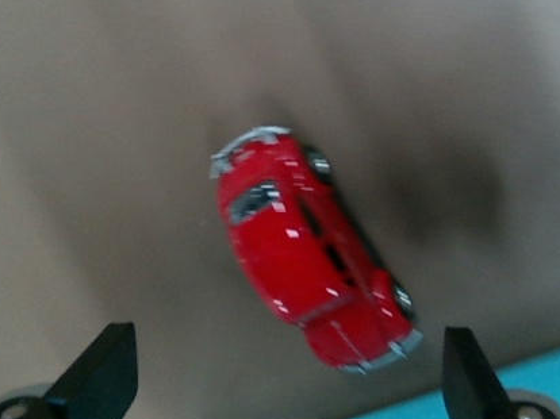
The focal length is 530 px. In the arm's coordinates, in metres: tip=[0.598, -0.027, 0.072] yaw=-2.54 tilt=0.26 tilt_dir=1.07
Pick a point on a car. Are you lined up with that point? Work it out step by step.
Car: at (306, 256)
Going straight down, the gripper lands at: (317, 294)
Offset right in the picture ≈ -0.005 m
Offset up in the picture ≈ 0.014 m
Picture right, in the arm's axes = (cos(yaw), sin(yaw)) = (cos(-2.54), sin(-2.54)) = (-0.824, -0.566)
Picture up, in the arm's axes = (-sin(yaw), cos(yaw)) = (0.566, -0.824)
Move = offset right × picture right + offset up × picture up = -0.005 × (-0.824, -0.566) + 0.014 × (0.566, -0.824) = (0.012, -0.009) m
New position = tip + move = (0.598, -0.027) + (0.012, -0.009) = (0.610, -0.036) m
Distance to move = √(0.012² + (-0.009)²) = 0.015 m
Lined up (within 0.02 m)? 0.015 < 0.02, so yes
